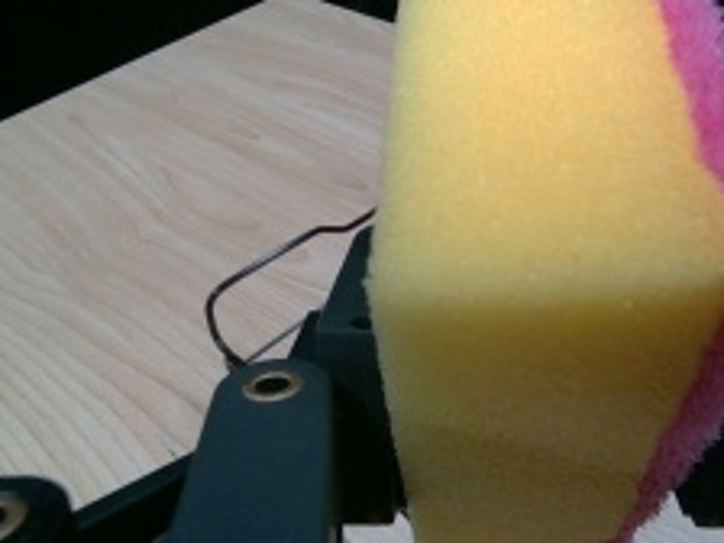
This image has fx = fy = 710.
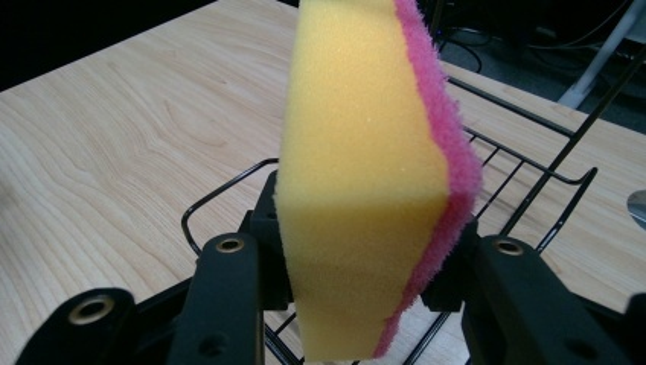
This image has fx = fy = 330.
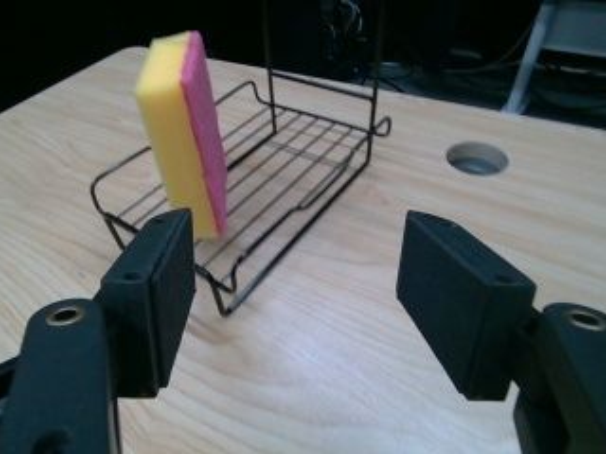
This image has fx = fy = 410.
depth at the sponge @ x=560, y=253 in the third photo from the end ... 4.2 cm
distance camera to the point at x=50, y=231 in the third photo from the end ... 43.6 cm
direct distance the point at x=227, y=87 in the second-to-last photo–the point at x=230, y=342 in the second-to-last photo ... 32.9 cm
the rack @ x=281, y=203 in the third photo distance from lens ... 34.5 cm
